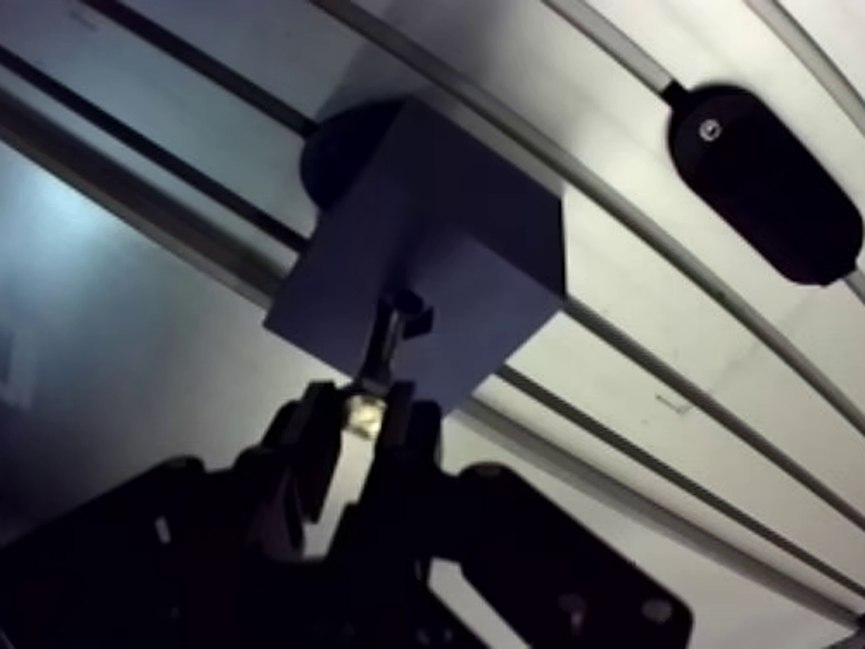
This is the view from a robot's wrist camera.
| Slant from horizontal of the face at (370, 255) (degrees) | 1° |
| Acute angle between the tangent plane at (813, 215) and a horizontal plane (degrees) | 10° |
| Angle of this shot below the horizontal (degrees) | 51° |
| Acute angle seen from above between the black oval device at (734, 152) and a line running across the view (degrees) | 34° |
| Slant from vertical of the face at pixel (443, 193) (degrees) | 1° |
